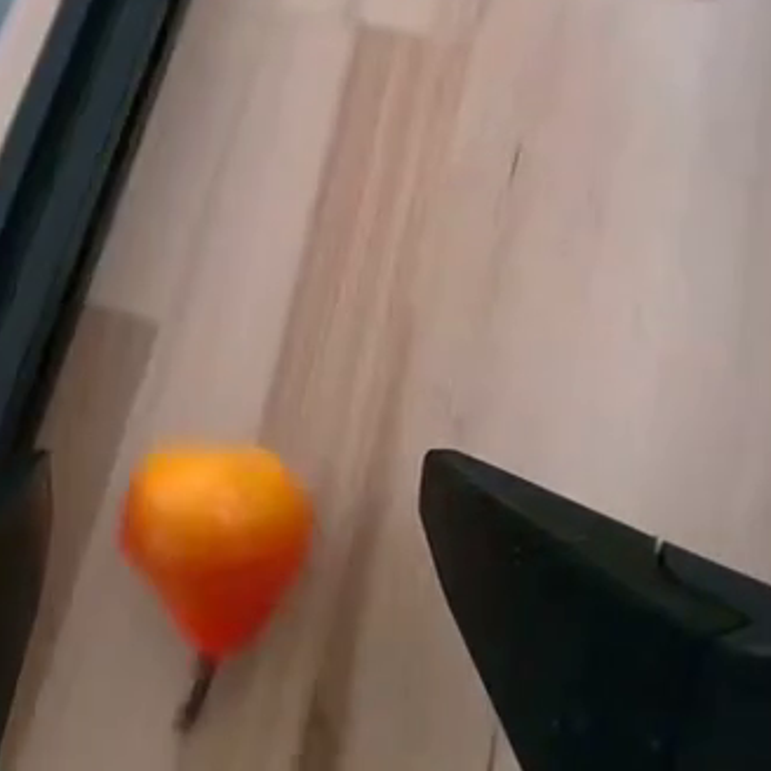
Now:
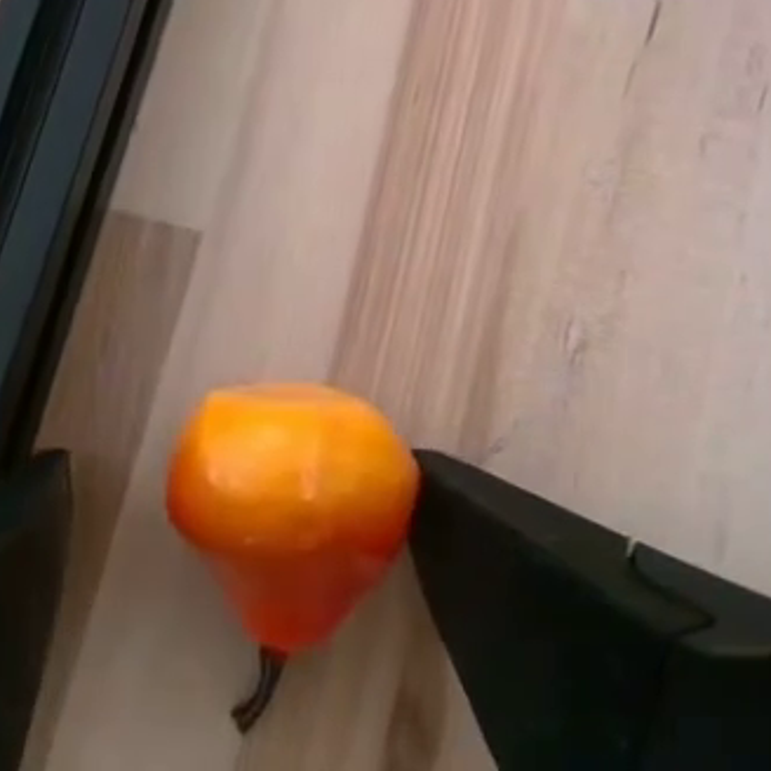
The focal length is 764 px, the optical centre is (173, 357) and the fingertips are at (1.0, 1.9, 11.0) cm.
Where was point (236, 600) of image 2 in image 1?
[177, 615]
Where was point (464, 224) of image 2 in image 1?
[368, 315]
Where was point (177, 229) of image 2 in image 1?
[138, 320]
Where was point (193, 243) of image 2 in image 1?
[152, 332]
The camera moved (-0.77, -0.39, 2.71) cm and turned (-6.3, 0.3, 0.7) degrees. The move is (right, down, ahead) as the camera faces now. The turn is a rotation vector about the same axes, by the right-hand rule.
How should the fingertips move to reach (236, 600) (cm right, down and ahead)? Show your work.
Match in image 1: (177, 615)
Lens distortion: small
Without the rotation = (177, 615) rotated by (6.3, -0.3, -0.7) degrees = (175, 524)
Shift in y = 524 - 600 = -76 px
Pixels from centre = 524 - 357 = 167 px
Depth = (focal length * move down - pixels from centre * move ahead) / shift = (764 * (-0.39) - 167 * 2.71) / (-76) = (-297.96 - 452.57) / (-76) = -750.53 / (-76) = 9.9 cm
Right of the camera = (x - centre x) * depth / focal length = (236 - 173) * 9.9 / 764 = 0.8 cm
Down from the camera = (y - centre y) * depth / focal length = (600 - 357) * 9.9 / 764 = 3.1 cm
Offset = (right, down, depth) - fingertips = (0.8, 3.1, 9.9) - (1.0, 1.9, 11.0) = (-0.2, 1.2, -1.1) cm
Between the fingers? yes
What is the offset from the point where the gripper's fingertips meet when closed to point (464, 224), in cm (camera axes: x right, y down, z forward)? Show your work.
Match in image 1: (368, 315)
Lens distortion: small
Without the rotation = (368, 315) rotated by (6.3, -0.3, -0.7) degrees = (365, 228)
Shift in x = 365 - 464 = -99 px
Pixels from centre = 365 - 173 = 192 px
Depth = (focal length * move right - pixels from centre * move ahead) / shift = (764 * (-0.77) - 192 * 2.71) / (-99) = (-588.28 - 520.32) / (-99) = -1108.6 / (-99) = 11.2 cm
Right of the camera = (x - centre x) * depth / focal length = (464 - 173) * 11.2 / 764 = 4.3 cm
Down from the camera = (y - centre y) * depth / focal length = (224 - 357) * 11.2 / 764 = -1.9 cm
Offset = (right, down, depth) - fingertips = (4.3, -1.9, 11.2) - (1.0, 1.9, 11.0) = (3.3, -3.8, 0.2) cm
Between the fingers? no
